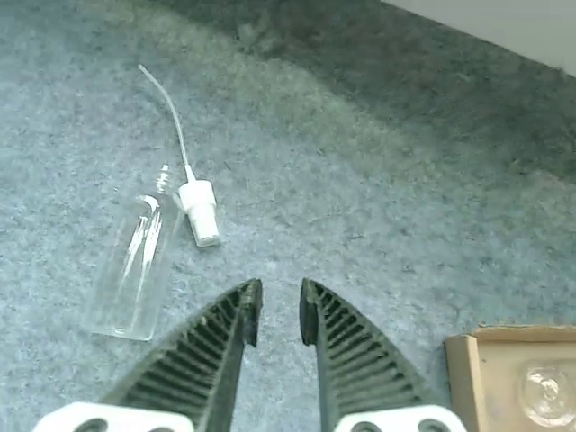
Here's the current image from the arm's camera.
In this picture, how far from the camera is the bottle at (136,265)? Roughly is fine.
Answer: 276 millimeters.
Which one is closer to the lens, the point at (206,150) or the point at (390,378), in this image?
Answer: The point at (390,378).
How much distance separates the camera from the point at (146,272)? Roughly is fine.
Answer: 275 millimeters.
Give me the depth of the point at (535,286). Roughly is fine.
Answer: 275 millimeters.
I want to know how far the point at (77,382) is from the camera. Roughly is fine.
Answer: 252 millimeters.
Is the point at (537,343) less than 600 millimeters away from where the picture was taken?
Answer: Yes.
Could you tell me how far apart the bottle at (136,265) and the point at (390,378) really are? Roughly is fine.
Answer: 228 millimeters.
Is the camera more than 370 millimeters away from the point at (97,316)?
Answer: No.
